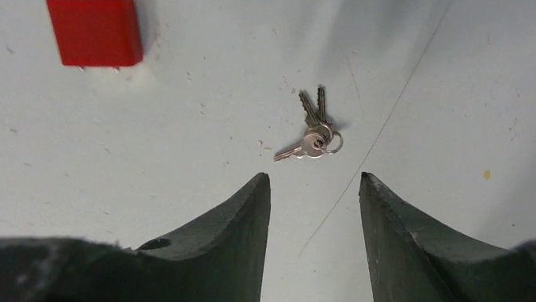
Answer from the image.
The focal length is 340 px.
Q: Numbering the items starting from the image's right edge, which gets number 1, the red lock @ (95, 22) or the small key @ (312, 146)?
A: the small key
Q: Which way should the red lock slide to reach the farther side edge of the photo, right or left?
A: right
